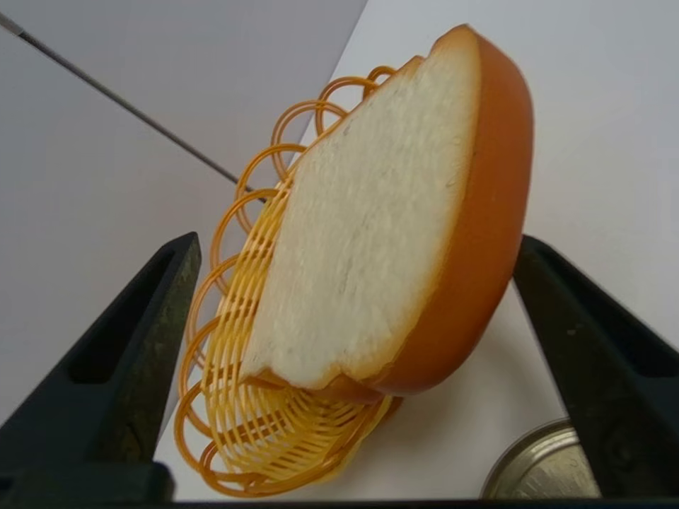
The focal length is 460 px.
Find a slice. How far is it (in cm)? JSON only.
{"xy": [397, 248], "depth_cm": 11.4}
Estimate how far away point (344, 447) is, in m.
0.154
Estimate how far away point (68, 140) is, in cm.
22.7
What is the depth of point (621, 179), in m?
0.173
